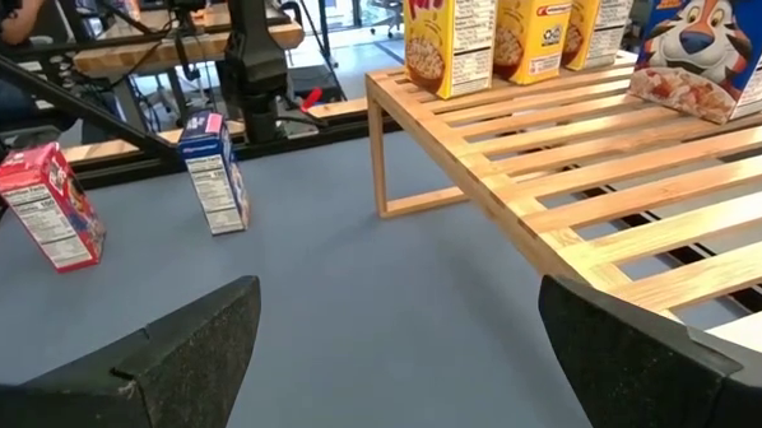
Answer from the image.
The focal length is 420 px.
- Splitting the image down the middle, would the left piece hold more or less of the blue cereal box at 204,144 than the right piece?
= more
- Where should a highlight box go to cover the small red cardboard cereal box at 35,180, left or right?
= left
